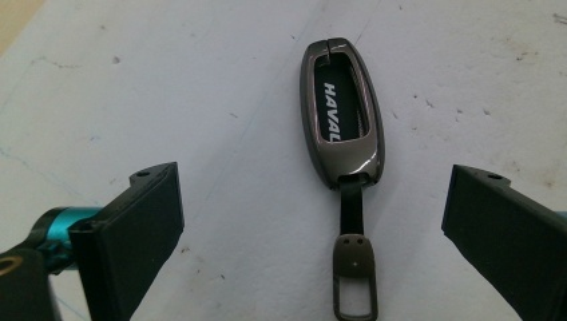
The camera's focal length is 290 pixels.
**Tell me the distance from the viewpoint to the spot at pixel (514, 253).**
About 7.1 cm

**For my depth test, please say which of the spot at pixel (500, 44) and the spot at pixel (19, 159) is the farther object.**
The spot at pixel (19, 159)

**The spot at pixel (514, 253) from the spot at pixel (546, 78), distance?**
About 14.5 cm

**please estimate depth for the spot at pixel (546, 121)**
About 15.5 cm

